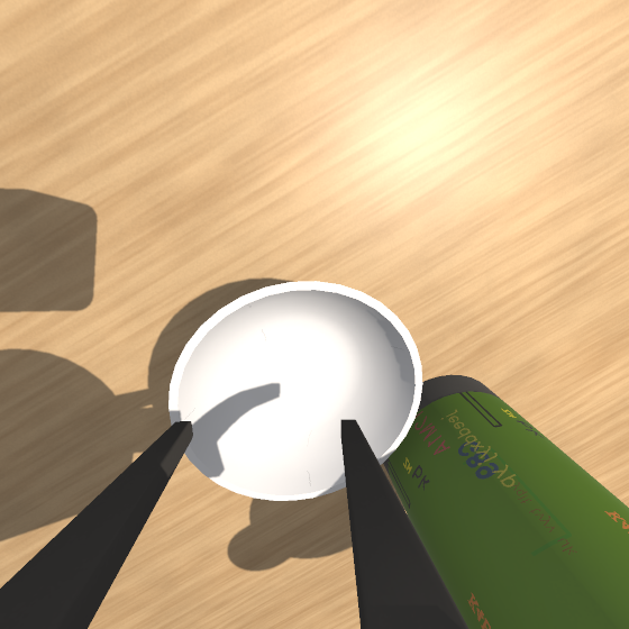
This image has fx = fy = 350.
Q1. With respect to the gripper, is the point at <40, 23> located on the left or on the right?
A1. Left

Q2. The point at <57, 359>, left of the hand or right of it?
A2. Left

Q3. In the approach direction, what's the distance between the fingertips and the bowl @ <294, 388>?
A3. ~3.9cm

Q4. Are my fingertips within 20cm of the point at <12, 269>? Return a boolean.
A4. True

